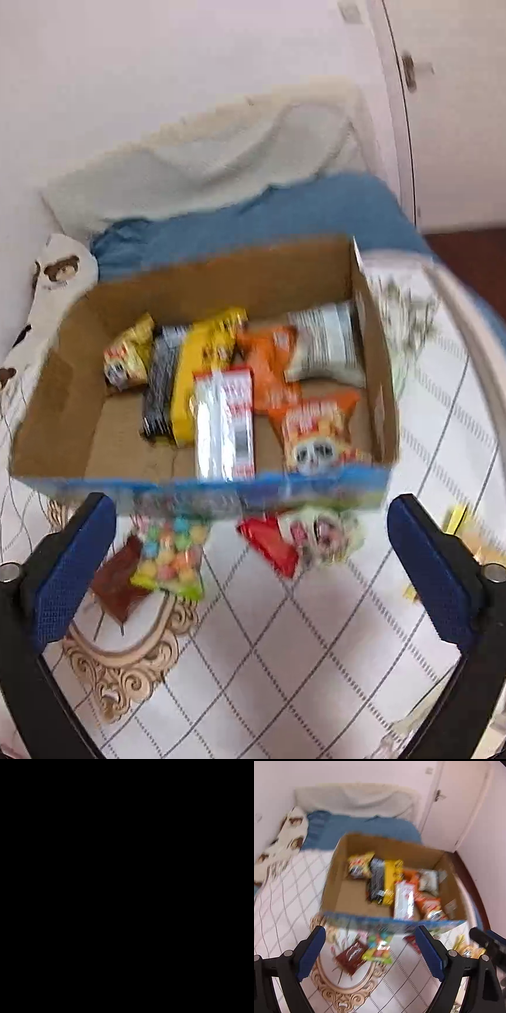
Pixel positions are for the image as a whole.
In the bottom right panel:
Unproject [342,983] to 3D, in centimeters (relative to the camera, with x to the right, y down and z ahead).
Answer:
(-8.5, 23.1, 23.1)

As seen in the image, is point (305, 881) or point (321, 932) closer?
point (321, 932)

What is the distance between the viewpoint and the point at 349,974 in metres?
0.247

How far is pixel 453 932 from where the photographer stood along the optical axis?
334 mm

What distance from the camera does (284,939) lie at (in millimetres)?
250

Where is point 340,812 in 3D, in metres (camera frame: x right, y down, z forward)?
(-0.461, -0.919, 1.316)

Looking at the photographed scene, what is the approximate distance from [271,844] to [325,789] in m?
0.862

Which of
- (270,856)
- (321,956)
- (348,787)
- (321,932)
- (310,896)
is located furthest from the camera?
(348,787)

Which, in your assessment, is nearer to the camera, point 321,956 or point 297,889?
point 321,956

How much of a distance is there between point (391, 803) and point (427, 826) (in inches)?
27.24

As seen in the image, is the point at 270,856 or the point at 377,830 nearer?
the point at 270,856

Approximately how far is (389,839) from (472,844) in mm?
2022

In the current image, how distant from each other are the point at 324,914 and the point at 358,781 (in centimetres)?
150.3

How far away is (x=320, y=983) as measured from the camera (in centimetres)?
21.8

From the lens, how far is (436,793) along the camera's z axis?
3.976 feet

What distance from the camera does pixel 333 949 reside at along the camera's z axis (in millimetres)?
269

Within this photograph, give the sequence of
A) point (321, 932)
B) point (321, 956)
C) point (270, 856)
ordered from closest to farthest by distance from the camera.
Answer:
point (321, 932) → point (321, 956) → point (270, 856)

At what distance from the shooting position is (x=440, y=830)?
67.08 inches

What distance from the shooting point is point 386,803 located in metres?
1.275

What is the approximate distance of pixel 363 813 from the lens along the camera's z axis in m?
1.353

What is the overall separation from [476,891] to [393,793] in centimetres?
183.2

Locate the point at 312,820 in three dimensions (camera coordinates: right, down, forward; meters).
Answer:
(-0.741, -0.764, 1.160)

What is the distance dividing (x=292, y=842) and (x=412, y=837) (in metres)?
1.156
